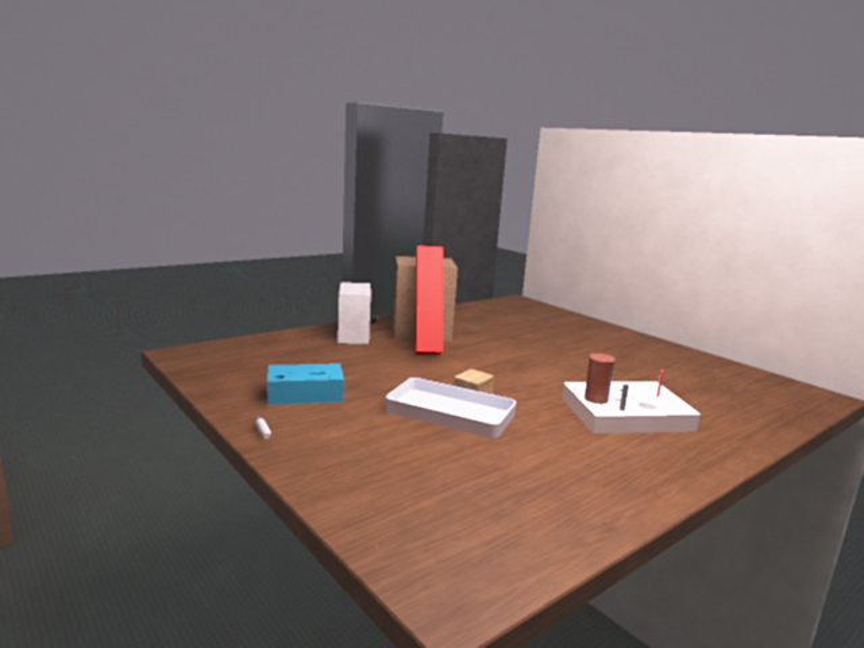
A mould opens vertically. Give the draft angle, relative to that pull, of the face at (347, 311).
0°.
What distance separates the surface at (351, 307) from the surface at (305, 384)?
287 millimetres.
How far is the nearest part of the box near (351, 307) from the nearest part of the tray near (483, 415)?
233 millimetres.
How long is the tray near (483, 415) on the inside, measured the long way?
169 millimetres.
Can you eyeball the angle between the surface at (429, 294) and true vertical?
30°.
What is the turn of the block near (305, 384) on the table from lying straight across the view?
13°.
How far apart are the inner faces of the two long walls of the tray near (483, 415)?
91 millimetres.
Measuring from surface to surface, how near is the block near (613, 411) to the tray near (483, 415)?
96 millimetres.
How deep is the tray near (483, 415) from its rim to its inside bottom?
20 millimetres.
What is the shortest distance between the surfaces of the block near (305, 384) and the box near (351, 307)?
209 millimetres.
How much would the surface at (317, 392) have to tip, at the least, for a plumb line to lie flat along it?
0°.
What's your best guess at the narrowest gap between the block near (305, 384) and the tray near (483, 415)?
67 millimetres.
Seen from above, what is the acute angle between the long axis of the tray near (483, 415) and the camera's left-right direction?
24°.
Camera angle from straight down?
73°.
